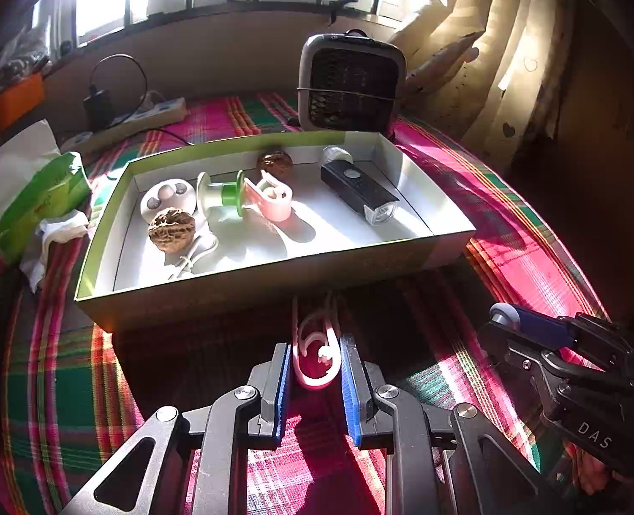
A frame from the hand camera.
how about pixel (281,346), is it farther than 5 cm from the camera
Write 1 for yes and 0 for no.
1
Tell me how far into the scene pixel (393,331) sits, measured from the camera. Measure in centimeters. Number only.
13.7
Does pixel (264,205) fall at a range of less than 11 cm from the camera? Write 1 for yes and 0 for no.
0
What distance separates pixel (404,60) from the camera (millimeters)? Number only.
212
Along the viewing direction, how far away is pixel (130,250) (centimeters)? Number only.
15.0
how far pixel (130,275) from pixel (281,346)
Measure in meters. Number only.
0.115
